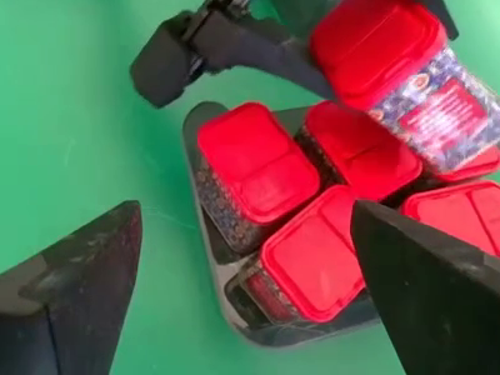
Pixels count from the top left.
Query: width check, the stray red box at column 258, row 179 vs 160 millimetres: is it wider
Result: No
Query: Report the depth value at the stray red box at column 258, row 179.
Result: About 219 millimetres
